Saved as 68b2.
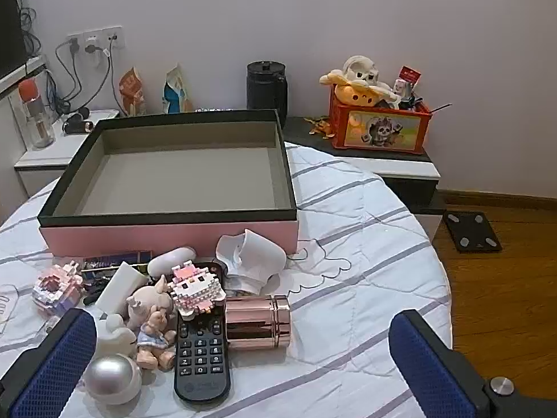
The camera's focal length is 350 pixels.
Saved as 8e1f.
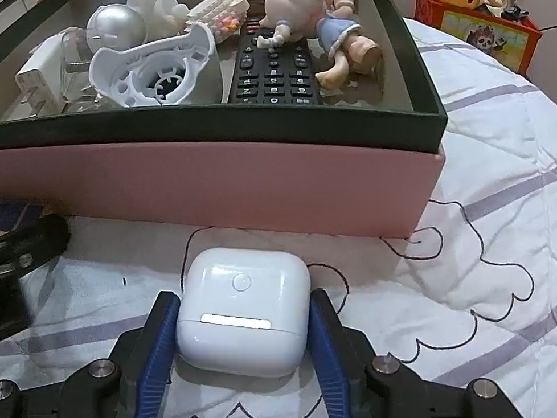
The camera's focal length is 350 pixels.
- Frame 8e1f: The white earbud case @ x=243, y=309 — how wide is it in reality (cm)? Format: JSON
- {"result_cm": 4.0}
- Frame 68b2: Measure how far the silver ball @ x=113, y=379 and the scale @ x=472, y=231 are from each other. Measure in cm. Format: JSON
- {"result_cm": 159.2}
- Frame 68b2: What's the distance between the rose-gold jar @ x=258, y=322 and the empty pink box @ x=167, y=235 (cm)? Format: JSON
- {"result_cm": 13.7}
